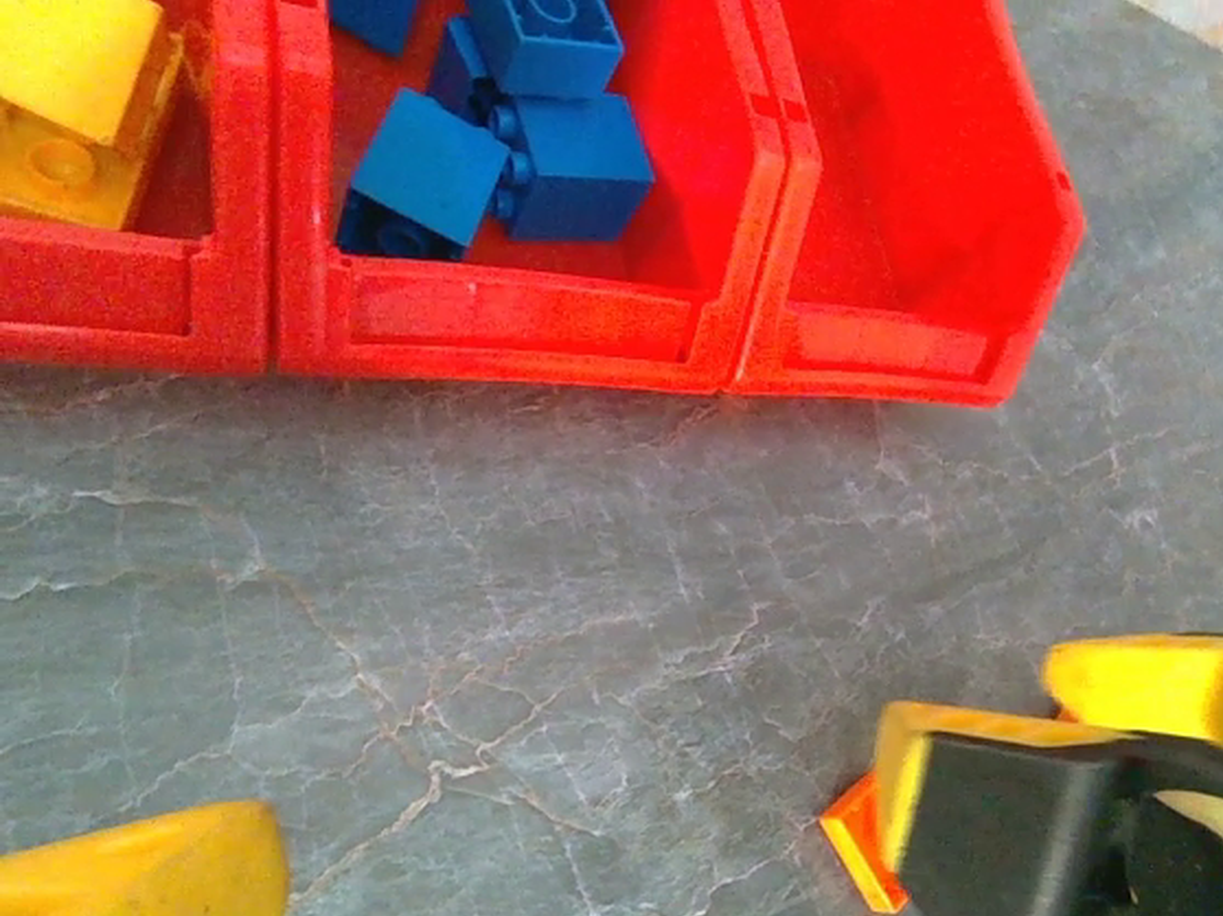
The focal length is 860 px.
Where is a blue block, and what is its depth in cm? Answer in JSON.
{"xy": [549, 44], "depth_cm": 22.6}
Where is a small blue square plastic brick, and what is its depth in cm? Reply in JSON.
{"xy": [430, 169], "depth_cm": 22.3}
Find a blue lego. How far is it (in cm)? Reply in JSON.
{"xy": [386, 29], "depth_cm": 25.6}
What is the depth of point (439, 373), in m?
0.214
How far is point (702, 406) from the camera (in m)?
0.284
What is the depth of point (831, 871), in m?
0.251
